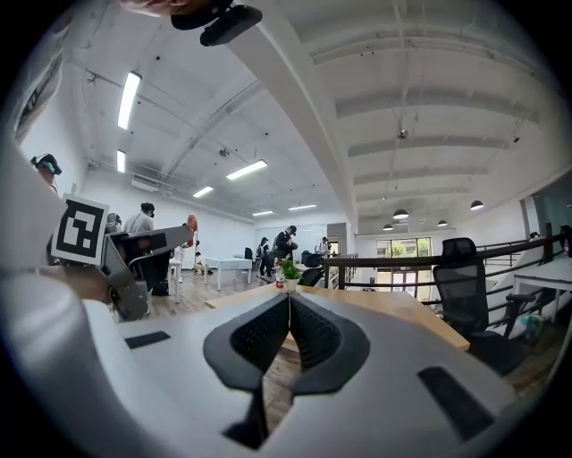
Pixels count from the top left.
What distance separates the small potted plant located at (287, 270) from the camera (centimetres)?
Roughly 105.0 cm.

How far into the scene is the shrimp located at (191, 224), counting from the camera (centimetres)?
Roughly 18.5 cm.

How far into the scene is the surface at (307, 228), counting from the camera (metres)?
Roughly 6.238 m.

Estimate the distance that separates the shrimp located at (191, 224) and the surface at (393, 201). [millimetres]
Roughly 7086 mm.

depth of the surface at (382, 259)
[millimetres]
Roughly 1034 mm.

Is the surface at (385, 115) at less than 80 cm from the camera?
No.

